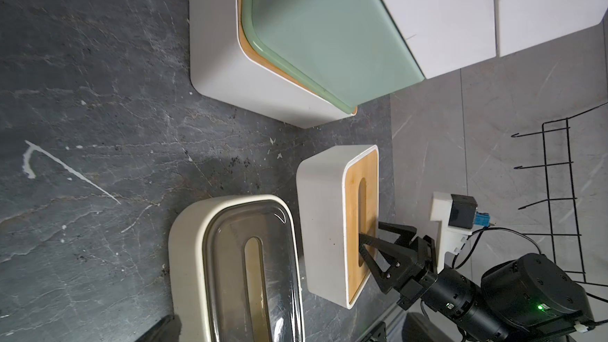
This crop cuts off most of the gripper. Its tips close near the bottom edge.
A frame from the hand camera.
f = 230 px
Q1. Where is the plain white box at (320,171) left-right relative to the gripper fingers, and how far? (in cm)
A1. Right: 3.0 centimetres

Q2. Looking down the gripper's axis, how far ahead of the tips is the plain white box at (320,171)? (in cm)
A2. 18.3 centimetres

